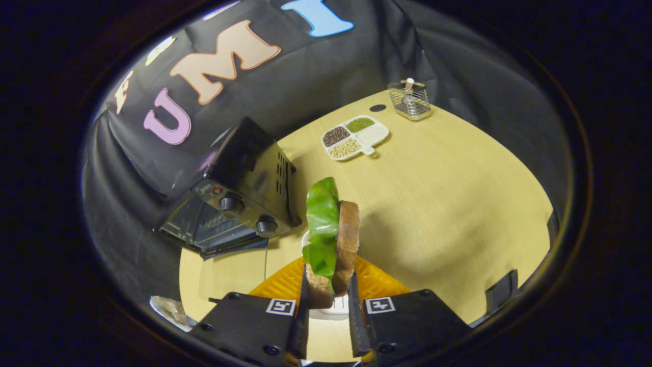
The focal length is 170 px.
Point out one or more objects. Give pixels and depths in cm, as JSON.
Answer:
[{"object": "divided dish", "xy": [374, 134], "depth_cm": 35.3}, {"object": "toaster oven", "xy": [239, 199], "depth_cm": 20.1}, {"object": "orange mat", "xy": [376, 283], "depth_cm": 9.0}, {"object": "green lettuce leaf", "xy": [322, 224], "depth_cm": 12.0}, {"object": "wooden table", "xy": [448, 204], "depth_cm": 20.7}, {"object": "sandwich", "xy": [333, 245], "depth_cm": 10.9}]

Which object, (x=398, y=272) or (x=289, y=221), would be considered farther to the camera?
(x=289, y=221)

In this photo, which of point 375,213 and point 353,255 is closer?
point 353,255

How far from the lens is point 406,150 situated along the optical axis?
300 mm

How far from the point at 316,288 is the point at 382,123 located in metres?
0.426

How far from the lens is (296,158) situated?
45.6cm

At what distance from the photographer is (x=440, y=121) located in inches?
11.87

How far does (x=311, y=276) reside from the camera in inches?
3.85

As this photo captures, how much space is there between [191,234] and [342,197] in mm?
411

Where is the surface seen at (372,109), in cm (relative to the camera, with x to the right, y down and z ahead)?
(13.1, -28.9, 45.4)

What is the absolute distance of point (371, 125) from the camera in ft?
1.250

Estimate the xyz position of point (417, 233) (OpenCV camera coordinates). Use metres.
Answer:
(0.124, 0.070, 0.206)

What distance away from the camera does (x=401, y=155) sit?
298 mm

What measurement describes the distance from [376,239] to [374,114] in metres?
0.396

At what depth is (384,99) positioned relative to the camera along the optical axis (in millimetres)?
466

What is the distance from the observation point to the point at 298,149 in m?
0.484

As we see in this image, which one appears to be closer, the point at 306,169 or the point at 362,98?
the point at 306,169

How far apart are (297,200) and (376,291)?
291 mm
